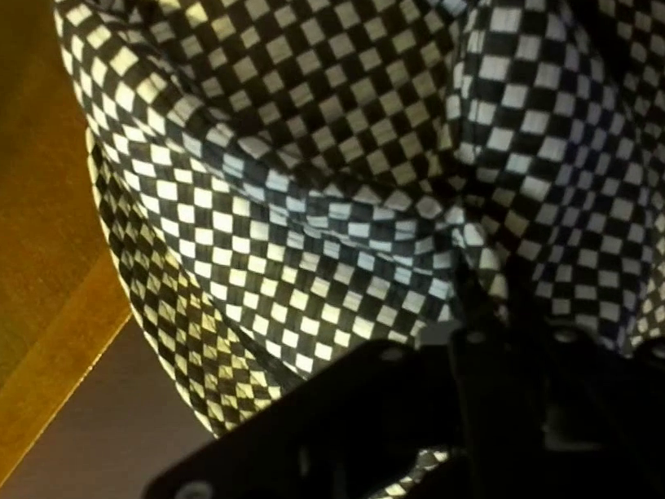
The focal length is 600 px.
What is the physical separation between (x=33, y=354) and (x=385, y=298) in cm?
18.9

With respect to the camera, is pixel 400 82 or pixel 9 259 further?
pixel 9 259

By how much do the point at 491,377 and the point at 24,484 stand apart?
262 millimetres

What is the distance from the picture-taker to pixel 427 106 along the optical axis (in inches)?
6.31

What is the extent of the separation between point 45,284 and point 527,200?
8.92 inches

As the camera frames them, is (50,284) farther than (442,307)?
Yes

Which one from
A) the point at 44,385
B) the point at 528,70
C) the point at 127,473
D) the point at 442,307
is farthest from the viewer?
the point at 127,473

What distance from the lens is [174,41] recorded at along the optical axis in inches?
6.27

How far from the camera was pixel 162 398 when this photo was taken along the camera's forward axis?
12.45 inches

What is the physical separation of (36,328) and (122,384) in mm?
46

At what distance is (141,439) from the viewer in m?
0.328

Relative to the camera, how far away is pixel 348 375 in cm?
11.3

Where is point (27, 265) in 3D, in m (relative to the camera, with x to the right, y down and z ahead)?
(-0.142, 0.007, 0.292)

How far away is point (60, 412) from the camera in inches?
10.71

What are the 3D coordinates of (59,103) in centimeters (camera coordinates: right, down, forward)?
(-13.3, -7.1, 30.4)

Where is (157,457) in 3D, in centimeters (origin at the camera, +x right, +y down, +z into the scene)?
(-9.9, 11.9, 35.3)

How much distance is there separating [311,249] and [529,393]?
8.3 centimetres

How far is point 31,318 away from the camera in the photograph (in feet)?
0.934

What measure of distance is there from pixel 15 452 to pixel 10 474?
11 mm

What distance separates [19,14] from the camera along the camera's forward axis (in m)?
0.326

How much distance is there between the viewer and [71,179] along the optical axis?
29.1cm

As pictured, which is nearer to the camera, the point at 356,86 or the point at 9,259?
the point at 356,86

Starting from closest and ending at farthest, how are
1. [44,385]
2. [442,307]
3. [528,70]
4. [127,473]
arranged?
1. [528,70]
2. [442,307]
3. [44,385]
4. [127,473]
